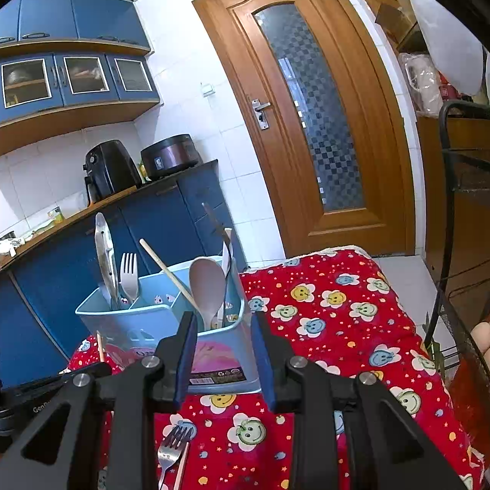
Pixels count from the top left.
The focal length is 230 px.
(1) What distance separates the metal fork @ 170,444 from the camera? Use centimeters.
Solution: 17.6 cm
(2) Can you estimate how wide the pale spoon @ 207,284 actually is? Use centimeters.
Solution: 2.8 cm
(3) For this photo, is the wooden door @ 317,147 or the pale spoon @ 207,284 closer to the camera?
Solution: The pale spoon
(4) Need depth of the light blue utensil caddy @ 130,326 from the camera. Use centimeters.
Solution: 20.3 cm
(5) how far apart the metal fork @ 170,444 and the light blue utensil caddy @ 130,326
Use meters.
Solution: 0.130 m
